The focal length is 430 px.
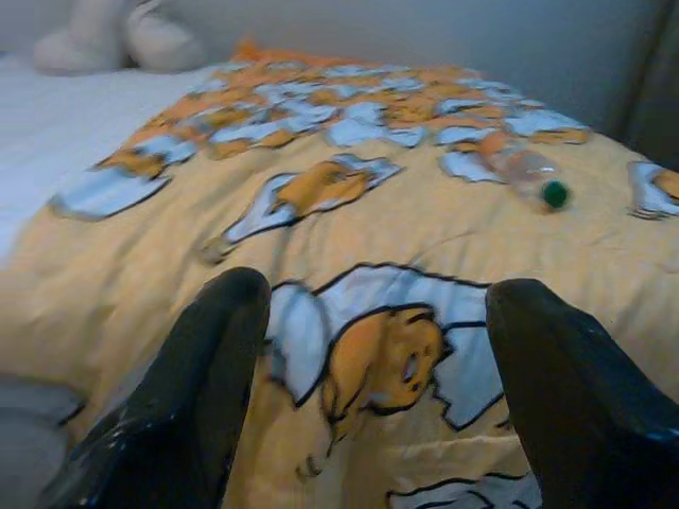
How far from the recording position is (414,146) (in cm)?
65.8

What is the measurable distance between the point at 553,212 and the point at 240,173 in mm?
386

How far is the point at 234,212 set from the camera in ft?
1.55

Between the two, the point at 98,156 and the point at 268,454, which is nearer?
the point at 268,454

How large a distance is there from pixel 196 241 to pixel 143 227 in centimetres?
7.1

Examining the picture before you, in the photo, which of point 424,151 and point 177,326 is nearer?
point 177,326

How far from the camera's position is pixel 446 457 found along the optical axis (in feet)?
1.44

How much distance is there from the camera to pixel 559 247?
1.488ft

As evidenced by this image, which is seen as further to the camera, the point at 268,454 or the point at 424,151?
the point at 424,151

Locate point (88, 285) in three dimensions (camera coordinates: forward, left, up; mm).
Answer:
(405, 239, -29)

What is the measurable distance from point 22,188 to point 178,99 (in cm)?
48.4

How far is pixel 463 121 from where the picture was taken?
31.11 inches

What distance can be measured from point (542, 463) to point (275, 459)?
1.242ft

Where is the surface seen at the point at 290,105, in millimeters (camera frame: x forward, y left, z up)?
(896, 108, 312)

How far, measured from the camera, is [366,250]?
17.33 inches

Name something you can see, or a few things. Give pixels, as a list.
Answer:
- clear plastic bottle (525, 171)

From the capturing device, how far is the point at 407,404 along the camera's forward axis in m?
0.42

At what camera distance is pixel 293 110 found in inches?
33.57
